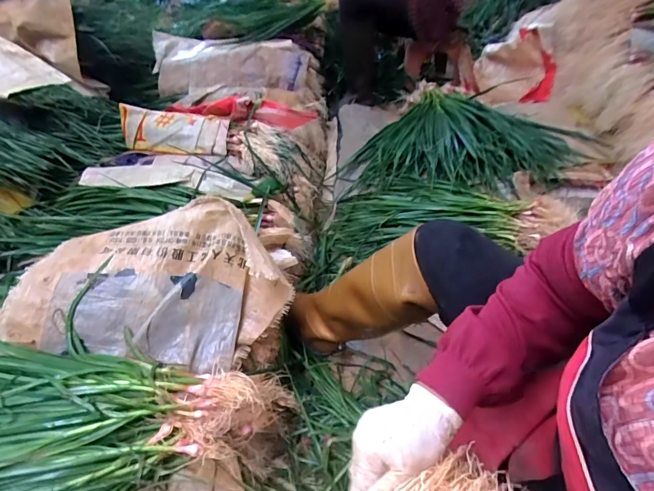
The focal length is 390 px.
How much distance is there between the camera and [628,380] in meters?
0.237

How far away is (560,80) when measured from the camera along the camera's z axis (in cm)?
166.7

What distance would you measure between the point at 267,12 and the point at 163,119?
1.041 metres

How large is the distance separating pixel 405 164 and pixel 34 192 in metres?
1.014

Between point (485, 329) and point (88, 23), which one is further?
point (88, 23)

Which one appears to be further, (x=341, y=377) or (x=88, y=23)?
(x=88, y=23)

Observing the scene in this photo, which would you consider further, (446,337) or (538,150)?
(538,150)

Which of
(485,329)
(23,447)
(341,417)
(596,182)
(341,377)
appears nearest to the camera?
(485,329)

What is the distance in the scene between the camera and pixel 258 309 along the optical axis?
680mm

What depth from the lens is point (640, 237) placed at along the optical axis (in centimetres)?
23.6

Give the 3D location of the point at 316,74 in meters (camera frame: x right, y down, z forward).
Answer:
(-0.044, -0.689, 1.574)

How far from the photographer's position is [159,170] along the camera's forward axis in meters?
0.967

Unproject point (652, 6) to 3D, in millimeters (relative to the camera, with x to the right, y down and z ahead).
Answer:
(1044, -768, 1303)

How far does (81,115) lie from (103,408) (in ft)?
2.688

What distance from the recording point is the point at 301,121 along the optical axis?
43.78 inches

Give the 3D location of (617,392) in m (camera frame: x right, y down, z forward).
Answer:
(0.172, 0.087, 0.240)

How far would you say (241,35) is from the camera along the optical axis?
63.88 inches

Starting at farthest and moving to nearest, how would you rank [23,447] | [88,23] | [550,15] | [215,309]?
[550,15]
[88,23]
[215,309]
[23,447]

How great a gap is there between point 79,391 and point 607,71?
1674 mm

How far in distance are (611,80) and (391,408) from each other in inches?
53.77

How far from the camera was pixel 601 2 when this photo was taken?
4.606 ft

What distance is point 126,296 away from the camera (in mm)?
625

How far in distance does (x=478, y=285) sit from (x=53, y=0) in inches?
51.12
